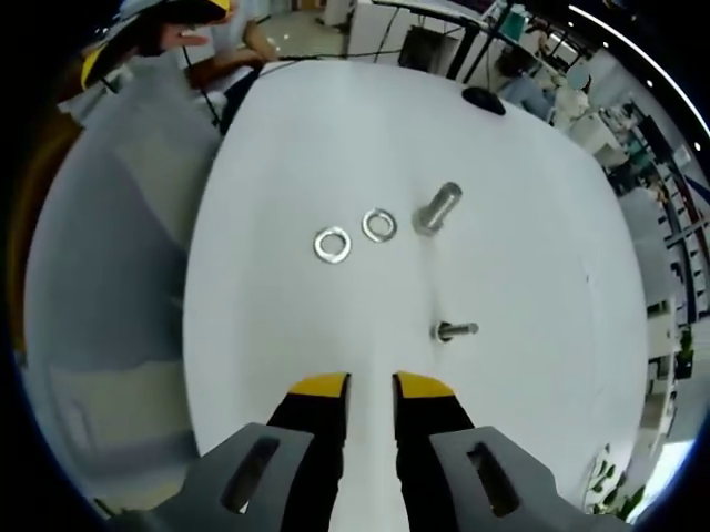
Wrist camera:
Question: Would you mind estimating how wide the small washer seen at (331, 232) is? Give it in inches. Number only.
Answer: 1.4

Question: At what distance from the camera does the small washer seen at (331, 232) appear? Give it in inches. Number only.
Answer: 8.7

